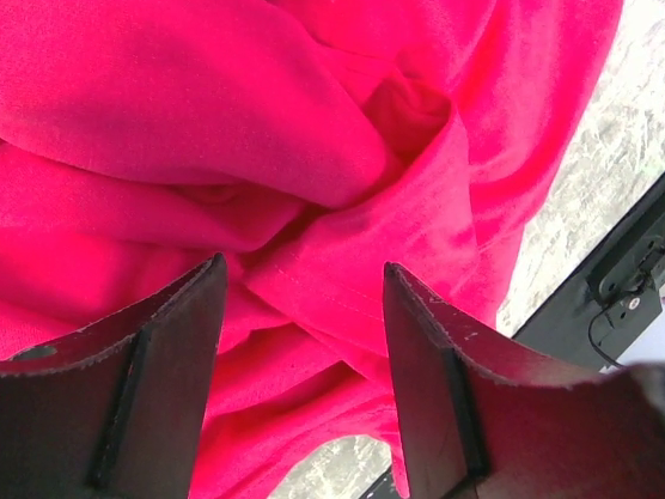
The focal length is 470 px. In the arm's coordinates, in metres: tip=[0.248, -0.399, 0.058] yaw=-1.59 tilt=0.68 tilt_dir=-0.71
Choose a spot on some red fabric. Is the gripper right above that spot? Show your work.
Red fabric: pixel (317, 103)
Going straight down, the gripper lands at: (287, 253)
Offset right in the image ~ 0.007 m
Offset up in the image ~ 0.051 m
Image right, in the arm's axes = (cos(yaw), sin(yaw)) = (cos(-1.59), sin(-1.59)) = (-0.019, -1.000)
Image up, in the arm's axes = (-sin(yaw), cos(yaw)) = (1.000, -0.019)
Move = offset right * image right + offset up * image up = 0.007 * (-0.019, -1.000) + 0.051 * (1.000, -0.019) = (0.051, -0.008) m
New position = tip + move = (0.248, -0.399) + (0.051, -0.008) = (0.299, -0.407) m
Distance to move = sqrt(0.051**2 + (-0.008)**2) = 0.052 m
Lined up (within 0.02 m)? 0.052 >= 0.02, so no
